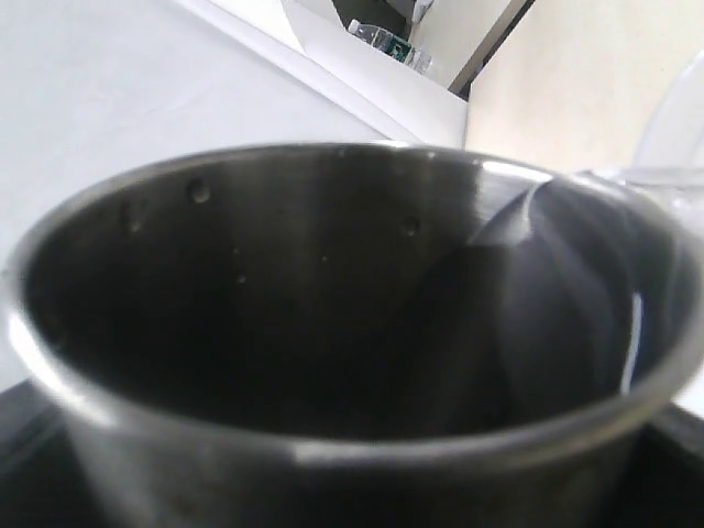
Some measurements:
1. Distance of point column 542, row 162 from the lens?
554mm
2. Say the depth of the steel cup at column 330, row 330.
148mm
3. Is point column 329, row 327 in excess of 300mm from the lens? Answer yes or no.
No
4. how much further back is point column 141, row 22 compared to point column 240, row 318
535mm
